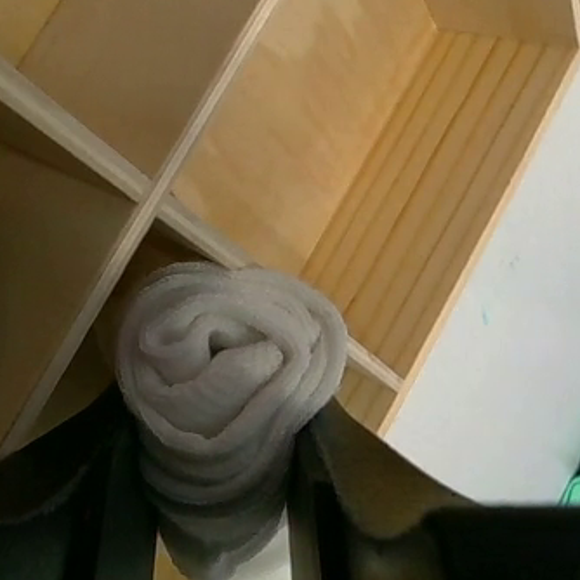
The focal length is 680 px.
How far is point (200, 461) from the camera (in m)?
0.108
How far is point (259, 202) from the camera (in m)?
0.182
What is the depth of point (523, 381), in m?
0.447
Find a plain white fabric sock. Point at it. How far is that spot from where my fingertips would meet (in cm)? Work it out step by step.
Where the fingertips would meet: pixel (227, 368), depth ~ 14.9 cm
Plain white fabric sock: pixel (228, 356), depth ~ 10.7 cm
Ahead = object depth - fingertip depth = 10.7 - 14.9 = -4.2 cm
Right of the fingertips ~ 0.2 cm
Down from the fingertips ~ -0.7 cm
Straight-line distance = sqrt(ahead**2 + right**2 + down**2) = sqrt((-4.2)**2 + 0.2**2 + (-0.7)**2) = 4.3 cm
